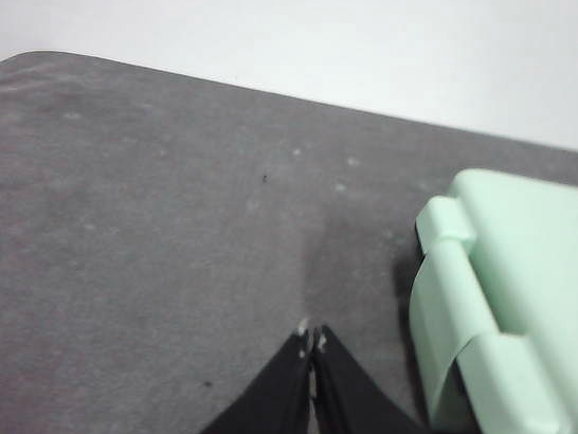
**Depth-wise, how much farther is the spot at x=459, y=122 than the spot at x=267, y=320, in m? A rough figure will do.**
0.41 metres.

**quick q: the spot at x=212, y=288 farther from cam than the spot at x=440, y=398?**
Yes.

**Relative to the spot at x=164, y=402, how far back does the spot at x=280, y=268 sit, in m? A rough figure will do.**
0.11 metres.

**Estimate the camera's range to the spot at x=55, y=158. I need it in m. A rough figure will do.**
0.42 metres.

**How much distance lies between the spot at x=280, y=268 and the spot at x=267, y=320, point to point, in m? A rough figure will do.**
0.05 metres.

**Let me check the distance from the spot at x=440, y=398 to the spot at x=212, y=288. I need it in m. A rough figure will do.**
0.16 metres.

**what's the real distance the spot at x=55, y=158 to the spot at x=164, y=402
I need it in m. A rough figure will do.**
0.27 metres.

